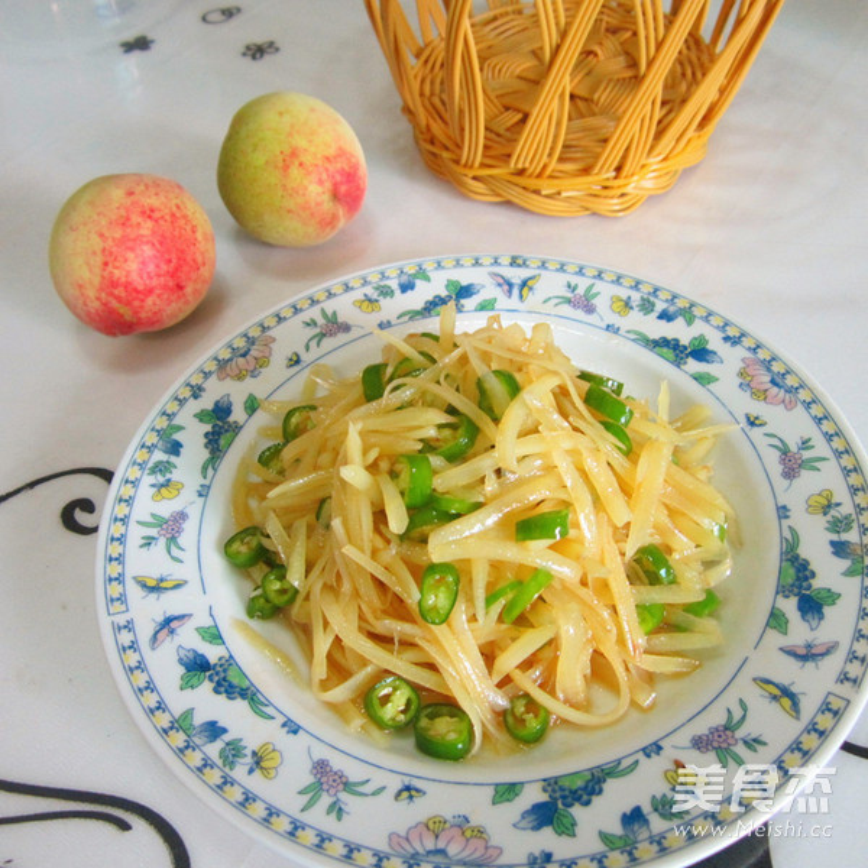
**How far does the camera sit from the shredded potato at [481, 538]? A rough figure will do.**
38 centimeters

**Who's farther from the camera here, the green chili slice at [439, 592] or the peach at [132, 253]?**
the peach

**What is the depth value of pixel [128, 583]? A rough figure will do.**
38 centimeters

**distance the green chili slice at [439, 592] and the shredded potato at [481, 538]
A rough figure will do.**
2 centimeters

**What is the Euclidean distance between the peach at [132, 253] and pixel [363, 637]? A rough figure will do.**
18 centimeters

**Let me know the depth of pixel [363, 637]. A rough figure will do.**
39 centimeters

